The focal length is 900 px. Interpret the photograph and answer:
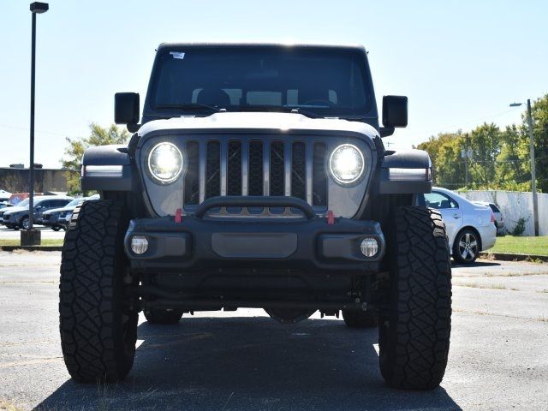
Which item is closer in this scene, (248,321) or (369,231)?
(369,231)

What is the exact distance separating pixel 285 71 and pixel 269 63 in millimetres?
148

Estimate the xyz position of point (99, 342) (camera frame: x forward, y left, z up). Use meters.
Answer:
(5.32, 1.03, -0.81)

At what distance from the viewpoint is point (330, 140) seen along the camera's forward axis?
545cm

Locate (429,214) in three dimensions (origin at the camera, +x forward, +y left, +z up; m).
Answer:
(5.58, -0.97, -0.06)

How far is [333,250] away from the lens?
5156mm

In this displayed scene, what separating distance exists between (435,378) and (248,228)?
4.78 ft

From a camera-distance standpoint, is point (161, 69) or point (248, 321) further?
point (248, 321)

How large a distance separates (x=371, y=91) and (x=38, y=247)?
17.9 metres

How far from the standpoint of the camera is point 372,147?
5480 mm

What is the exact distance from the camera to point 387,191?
550 cm

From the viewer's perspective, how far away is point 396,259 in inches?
210

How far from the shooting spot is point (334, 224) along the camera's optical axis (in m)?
5.21

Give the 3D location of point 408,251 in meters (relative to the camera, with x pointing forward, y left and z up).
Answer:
(5.35, -0.80, -0.27)

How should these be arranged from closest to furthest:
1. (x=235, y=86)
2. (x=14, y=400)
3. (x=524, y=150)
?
(x=14, y=400)
(x=235, y=86)
(x=524, y=150)

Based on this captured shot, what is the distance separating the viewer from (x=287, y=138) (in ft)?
17.7

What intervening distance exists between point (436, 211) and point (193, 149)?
5.31 ft

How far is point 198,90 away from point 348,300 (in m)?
2.30

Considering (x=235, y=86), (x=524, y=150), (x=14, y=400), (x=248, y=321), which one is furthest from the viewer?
(x=524, y=150)

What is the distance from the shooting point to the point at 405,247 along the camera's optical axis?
5.36 m

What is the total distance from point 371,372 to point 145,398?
175 centimetres

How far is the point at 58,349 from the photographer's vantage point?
23.0ft

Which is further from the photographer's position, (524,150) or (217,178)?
(524,150)
